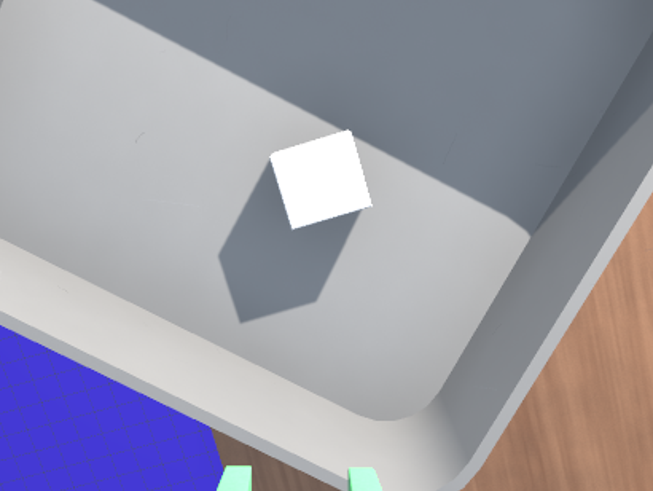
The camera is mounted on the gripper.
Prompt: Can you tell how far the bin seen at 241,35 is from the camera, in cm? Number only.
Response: 34.8

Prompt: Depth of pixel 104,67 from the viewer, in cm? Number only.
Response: 35.0

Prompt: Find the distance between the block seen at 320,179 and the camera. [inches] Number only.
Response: 13.0

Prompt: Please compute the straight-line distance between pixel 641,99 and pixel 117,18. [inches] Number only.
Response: 8.9

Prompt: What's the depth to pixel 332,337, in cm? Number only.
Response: 37.4

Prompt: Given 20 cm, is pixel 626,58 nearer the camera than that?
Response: No.

